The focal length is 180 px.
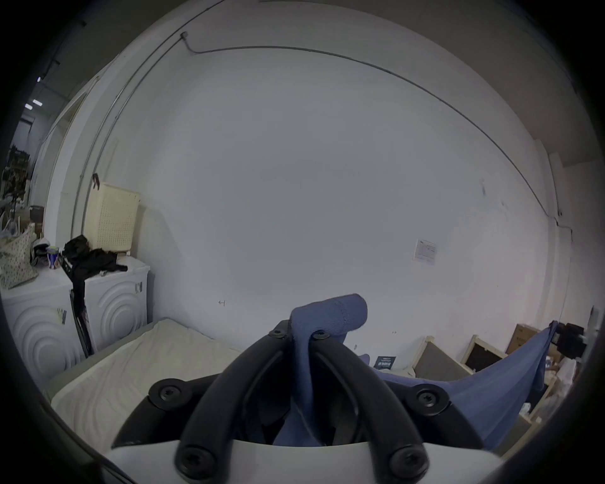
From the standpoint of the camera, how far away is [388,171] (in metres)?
1.10

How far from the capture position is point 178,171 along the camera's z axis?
1068mm

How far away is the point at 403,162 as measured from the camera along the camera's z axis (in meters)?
1.11

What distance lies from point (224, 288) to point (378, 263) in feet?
3.36

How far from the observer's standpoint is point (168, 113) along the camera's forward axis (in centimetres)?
104.6

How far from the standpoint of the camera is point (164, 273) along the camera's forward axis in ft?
3.54

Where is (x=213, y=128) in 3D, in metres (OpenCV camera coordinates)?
(-0.668, -0.863, 1.060)

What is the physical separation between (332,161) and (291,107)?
53.4 cm

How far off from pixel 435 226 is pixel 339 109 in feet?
3.71

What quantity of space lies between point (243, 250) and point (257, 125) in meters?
0.88

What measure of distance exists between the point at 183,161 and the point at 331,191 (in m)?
1.11

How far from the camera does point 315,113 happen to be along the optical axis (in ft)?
3.53

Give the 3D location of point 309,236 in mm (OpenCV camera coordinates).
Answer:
(43, -42, 1095)

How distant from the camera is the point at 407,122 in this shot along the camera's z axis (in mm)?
1113

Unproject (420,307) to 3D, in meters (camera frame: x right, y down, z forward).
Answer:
(0.896, 0.491, 1.122)

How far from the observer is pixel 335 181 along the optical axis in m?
1.09

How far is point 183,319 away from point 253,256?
76.9 cm

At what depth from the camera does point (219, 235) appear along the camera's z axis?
1.08 metres
